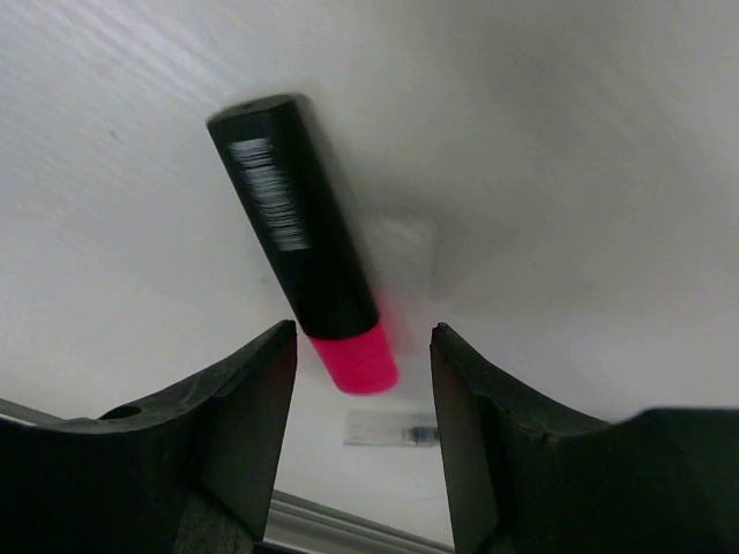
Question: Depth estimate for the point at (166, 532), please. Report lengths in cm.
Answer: 6.7 cm.

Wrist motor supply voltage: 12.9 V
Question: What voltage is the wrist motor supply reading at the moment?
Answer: The wrist motor supply is reading 12.9 V.

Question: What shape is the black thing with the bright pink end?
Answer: A long, slim cylinder

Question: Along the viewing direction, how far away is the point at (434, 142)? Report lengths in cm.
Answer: 11.9 cm.

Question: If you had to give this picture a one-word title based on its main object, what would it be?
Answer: Marker

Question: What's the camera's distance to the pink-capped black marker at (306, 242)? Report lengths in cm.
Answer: 12.3 cm.

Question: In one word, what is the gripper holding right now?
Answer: Nothing

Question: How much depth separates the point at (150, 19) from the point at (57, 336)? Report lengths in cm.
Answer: 7.1 cm.

